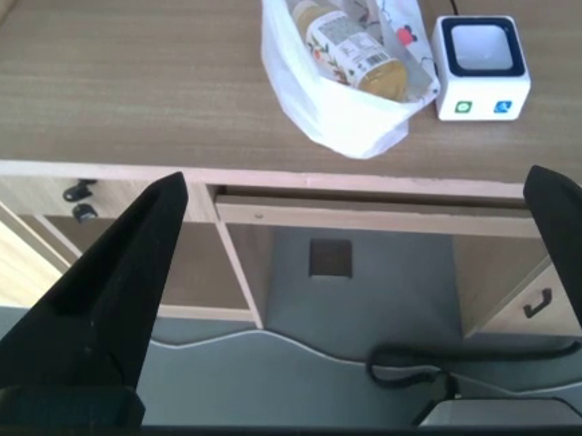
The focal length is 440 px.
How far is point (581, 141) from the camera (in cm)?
50.6
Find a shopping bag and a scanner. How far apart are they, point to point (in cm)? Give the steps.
Shopping bag: pixel (340, 88), depth: about 39.5 cm
Scanner: pixel (483, 68), depth: about 48.5 cm
Gap across the image: about 17.0 cm
Depth gap = 48.5 - 39.5 = 9.0 cm
Total distance = sqrt(gap across the image^2 + depth gap^2) = sqrt(17.0^2 + 9.0^2) = 19.2 cm
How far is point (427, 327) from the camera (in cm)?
112.0
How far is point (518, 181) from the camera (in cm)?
47.5
